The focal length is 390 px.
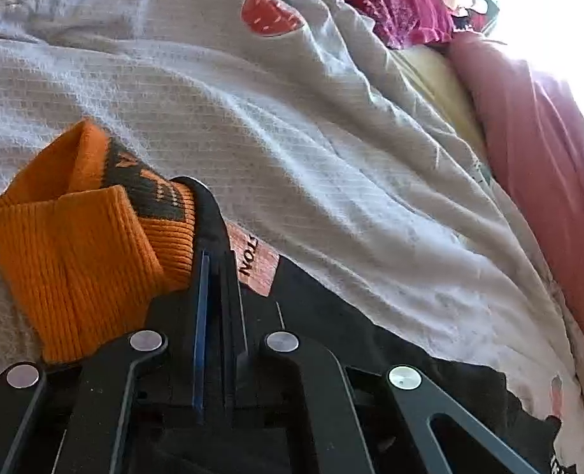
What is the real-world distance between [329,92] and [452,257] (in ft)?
0.553

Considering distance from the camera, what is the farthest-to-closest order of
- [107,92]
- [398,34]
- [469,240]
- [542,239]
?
[398,34] → [542,239] → [469,240] → [107,92]

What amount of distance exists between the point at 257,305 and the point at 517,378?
0.359m

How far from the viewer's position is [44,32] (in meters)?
0.160

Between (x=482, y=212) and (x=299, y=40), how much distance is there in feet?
0.828

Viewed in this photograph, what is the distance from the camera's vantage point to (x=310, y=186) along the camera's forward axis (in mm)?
220

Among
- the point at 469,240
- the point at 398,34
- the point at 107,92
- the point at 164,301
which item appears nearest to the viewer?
the point at 164,301

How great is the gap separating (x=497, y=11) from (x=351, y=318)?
8.468 feet

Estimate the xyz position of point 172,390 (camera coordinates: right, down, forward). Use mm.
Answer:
(-22, 31, 71)

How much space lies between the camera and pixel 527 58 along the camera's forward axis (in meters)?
0.637

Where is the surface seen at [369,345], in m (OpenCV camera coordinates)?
(0.044, 0.061, 0.210)

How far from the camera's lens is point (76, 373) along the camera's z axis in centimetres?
7.1

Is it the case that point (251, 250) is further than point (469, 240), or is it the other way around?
point (469, 240)

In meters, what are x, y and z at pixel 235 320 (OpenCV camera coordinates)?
(-0.013, 0.021, 0.094)

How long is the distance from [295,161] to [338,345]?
0.338 ft

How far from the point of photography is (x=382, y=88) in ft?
1.200

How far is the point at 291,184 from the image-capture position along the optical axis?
212 millimetres

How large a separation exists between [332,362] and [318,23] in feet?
0.975

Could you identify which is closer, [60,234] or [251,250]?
[60,234]

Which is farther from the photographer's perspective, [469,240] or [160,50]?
[469,240]

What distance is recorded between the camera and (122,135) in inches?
6.41

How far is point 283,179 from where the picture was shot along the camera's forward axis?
8.26 inches

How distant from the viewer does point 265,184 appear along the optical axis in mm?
206
